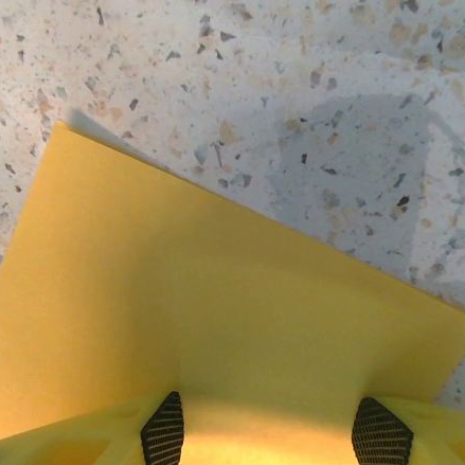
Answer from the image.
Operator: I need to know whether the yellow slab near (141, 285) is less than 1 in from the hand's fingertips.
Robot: Nope.
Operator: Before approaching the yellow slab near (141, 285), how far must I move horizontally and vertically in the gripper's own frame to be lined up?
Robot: Left 1.2 in; up 1.0 in.
